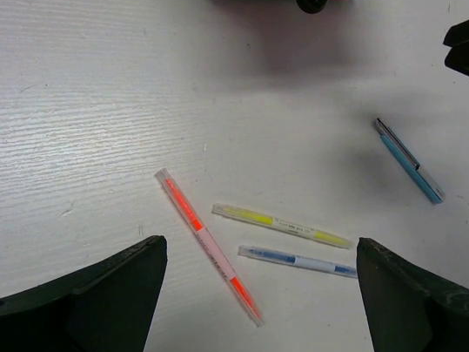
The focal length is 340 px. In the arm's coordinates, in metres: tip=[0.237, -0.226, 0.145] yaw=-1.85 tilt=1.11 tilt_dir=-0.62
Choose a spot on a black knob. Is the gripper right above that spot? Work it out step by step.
Black knob: at (311, 7)
Going straight down, the gripper lands at: (169, 246)
Offset right in the picture ≈ 0.106 m
Offset up in the picture ≈ 0.212 m
Picture right, in the arm's axes = (cos(yaw), sin(yaw)) = (cos(-1.85), sin(-1.85)) = (-0.276, -0.961)
Picture up, in the arm's axes = (-sin(yaw), cos(yaw)) = (0.961, -0.276)
Move = offset right · picture right + offset up · picture up = 0.106 · (-0.276, -0.961) + 0.212 · (0.961, -0.276) = (0.174, -0.160) m
Goal = tip + move = (0.237, -0.226) + (0.174, -0.160) = (0.411, -0.386) m
Distance to move = √(0.174² + (-0.160)²) = 0.236 m
Lined up (within 0.02 m)? 0.236 ≥ 0.02, so no
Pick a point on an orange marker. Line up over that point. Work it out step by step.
Orange marker: at (170, 187)
Going straight down, the gripper lands at: (169, 246)
Offset right in the picture ≈ -0.002 m
Offset up in the picture ≈ 0.044 m
Picture right, in the arm's axes = (cos(yaw), sin(yaw)) = (cos(-1.85), sin(-1.85)) = (-0.276, -0.961)
Picture up, in the arm's axes = (-sin(yaw), cos(yaw)) = (0.961, -0.276)
Move = offset right · picture right + offset up · picture up = -0.002 · (-0.276, -0.961) + 0.044 · (0.961, -0.276) = (0.043, -0.010) m
Goal = tip + move = (0.237, -0.226) + (0.043, -0.010) = (0.280, -0.236) m
Distance to move = √(0.043² + (-0.010)²) = 0.044 m
Lined up before moving (within 0.02 m)? 0.044 ≥ 0.02, so no
